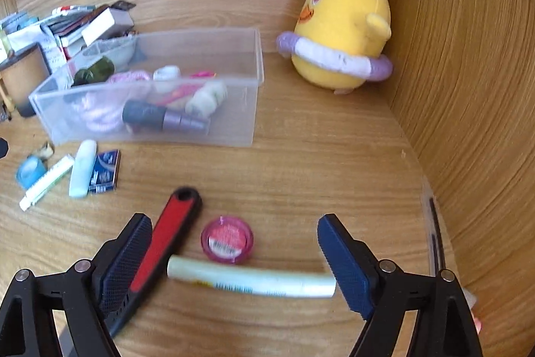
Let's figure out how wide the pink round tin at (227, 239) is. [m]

0.036 m or so.

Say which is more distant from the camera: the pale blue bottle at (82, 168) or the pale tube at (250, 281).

Farther: the pale blue bottle

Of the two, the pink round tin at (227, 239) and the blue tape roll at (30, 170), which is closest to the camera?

The nearer one is the pink round tin.

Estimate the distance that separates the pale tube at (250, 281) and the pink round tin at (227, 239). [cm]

~3.4 cm

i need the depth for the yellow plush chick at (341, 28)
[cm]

It's about 21.6 cm away.

